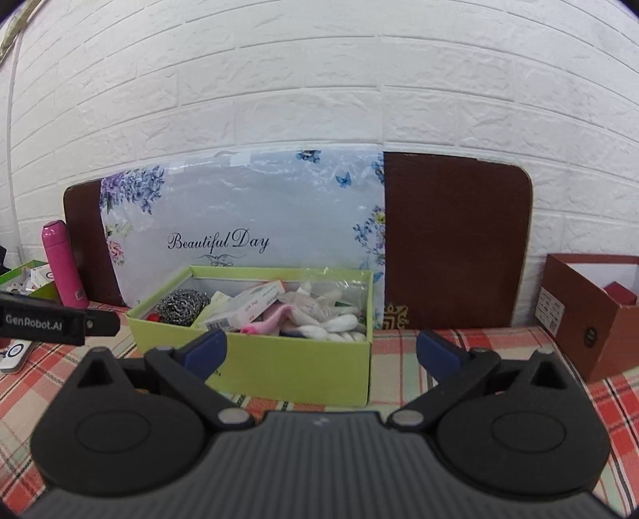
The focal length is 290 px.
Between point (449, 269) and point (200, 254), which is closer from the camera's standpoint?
point (449, 269)

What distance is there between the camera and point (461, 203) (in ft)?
1.14

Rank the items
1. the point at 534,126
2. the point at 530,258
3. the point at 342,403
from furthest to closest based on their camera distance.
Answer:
1. the point at 530,258
2. the point at 534,126
3. the point at 342,403

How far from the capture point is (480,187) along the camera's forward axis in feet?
1.10

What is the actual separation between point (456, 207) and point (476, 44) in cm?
24.2

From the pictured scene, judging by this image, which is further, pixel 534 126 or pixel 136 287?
pixel 136 287

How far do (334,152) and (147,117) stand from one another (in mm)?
322

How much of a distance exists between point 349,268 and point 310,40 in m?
0.32

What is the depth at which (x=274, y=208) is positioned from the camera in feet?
1.27

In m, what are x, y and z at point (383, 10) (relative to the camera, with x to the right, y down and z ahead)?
(0.087, -0.339, 0.293)

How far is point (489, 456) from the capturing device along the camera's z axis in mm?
39

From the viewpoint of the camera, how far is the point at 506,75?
0.29 meters

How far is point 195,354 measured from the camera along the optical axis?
0.322 ft

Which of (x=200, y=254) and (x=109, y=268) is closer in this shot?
(x=200, y=254)

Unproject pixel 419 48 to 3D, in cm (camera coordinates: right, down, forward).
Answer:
(13.2, -28.0, 30.7)

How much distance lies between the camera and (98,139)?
416 mm

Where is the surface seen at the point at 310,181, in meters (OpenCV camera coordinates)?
(-0.012, -0.097, 0.368)

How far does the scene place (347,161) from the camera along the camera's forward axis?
35.4 cm

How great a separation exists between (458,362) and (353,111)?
1.138ft

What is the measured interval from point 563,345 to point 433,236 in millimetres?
250

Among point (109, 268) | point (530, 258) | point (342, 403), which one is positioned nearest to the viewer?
point (342, 403)

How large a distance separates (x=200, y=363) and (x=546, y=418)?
11.1 cm

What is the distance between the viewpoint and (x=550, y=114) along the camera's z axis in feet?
0.98
